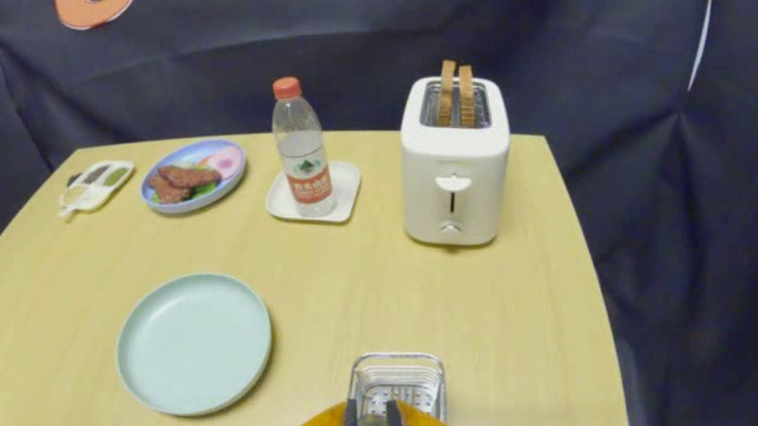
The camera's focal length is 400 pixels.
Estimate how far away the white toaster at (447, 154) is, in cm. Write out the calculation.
Physical size ≈ 11.4 cm
Opposite edges: (402, 154), (508, 154)
Size in the image = 508 − 402 = 106 px
Distance = focal length × physical size ÷ size in the image = 400 × 11.4 ÷ 106 = 43.0 cm
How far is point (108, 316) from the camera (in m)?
0.462
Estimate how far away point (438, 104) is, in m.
0.473
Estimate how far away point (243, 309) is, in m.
0.457
